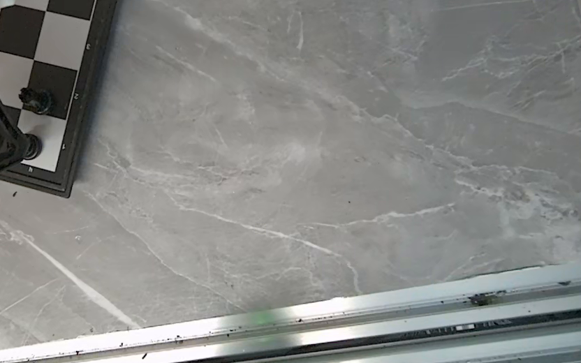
**Question:** Checking: how far is the spot at pixel [122, 174] from my camera right now in centimeters?
**Answer:** Roughly 33.6 centimeters

**Question:** Check whether the distance from the camera to the spot at pixel [371, 281] exceeds 73 centimeters.
**Answer:** No

**Question:** Depth of the spot at pixel [47, 243] from the viewer in centimeters?
**Answer:** Roughly 32.8 centimeters

**Question:** What distance separates the spot at pixel [474, 294] from the camera in centimeters?
**Answer:** Roughly 36.3 centimeters

**Question:** The spot at pixel [324, 360] is how far from the camera in centimeters?
**Answer:** Roughly 34.6 centimeters

**Question:** How far is the spot at pixel [116, 121] from me, looking through this camera in centimeters?
**Answer:** Roughly 33.6 centimeters

